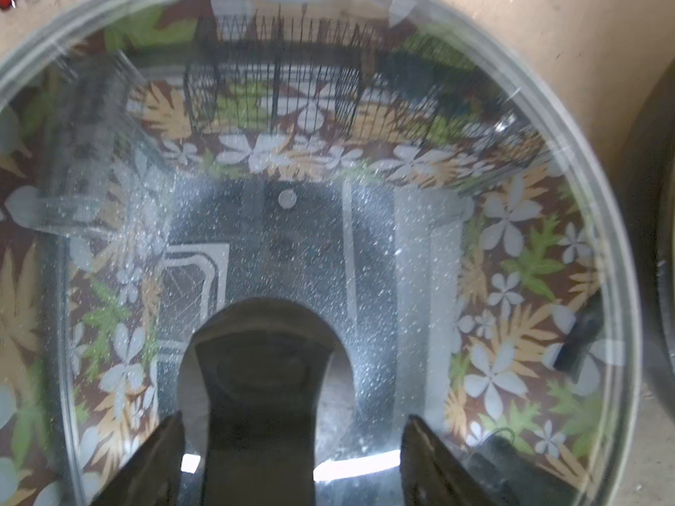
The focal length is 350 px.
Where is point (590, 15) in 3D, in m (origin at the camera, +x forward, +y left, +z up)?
(0.249, -0.165, 0.148)

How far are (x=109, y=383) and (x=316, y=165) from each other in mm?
183

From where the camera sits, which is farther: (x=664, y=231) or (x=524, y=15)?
(x=524, y=15)

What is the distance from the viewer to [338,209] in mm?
229

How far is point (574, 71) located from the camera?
0.25 metres

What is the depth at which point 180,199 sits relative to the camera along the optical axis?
8.42 inches

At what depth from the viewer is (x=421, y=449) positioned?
0.295 feet

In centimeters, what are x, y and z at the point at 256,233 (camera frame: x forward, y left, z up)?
(22.3, 5.4, 1.2)

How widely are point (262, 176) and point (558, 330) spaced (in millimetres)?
177

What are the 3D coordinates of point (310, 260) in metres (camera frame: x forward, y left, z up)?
(0.230, 0.019, -0.004)

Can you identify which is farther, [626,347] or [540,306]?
[540,306]

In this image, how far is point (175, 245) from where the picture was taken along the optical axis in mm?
216

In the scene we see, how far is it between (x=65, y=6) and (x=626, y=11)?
36.7cm

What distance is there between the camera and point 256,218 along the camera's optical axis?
0.22m

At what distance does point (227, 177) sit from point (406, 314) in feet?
0.47

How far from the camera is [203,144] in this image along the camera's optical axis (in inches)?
8.06

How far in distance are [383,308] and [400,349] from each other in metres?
0.03

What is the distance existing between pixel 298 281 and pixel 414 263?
77mm

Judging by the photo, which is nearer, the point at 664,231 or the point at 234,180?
the point at 664,231

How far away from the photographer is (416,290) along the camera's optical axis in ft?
0.79

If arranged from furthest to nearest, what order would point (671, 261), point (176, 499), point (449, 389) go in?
point (449, 389)
point (671, 261)
point (176, 499)

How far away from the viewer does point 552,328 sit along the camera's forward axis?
0.19 m

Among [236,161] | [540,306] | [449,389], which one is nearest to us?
[540,306]
